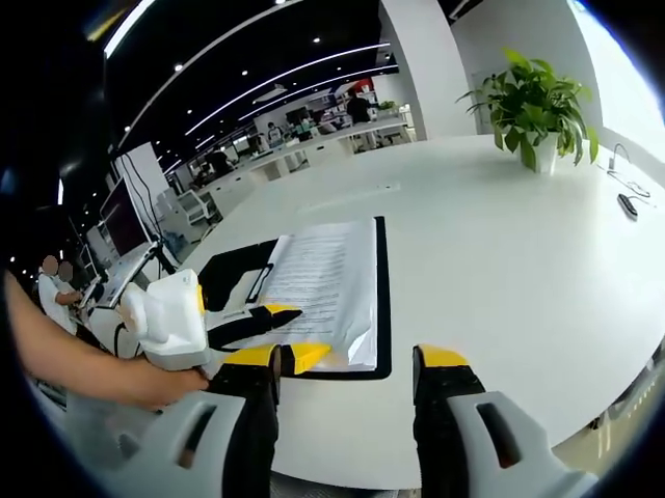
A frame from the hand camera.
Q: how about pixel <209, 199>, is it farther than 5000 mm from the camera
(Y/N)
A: N
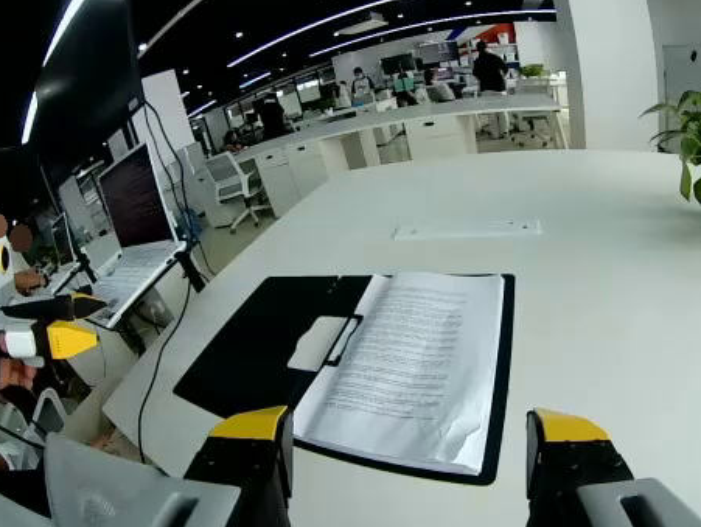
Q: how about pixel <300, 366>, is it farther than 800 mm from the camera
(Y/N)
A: N
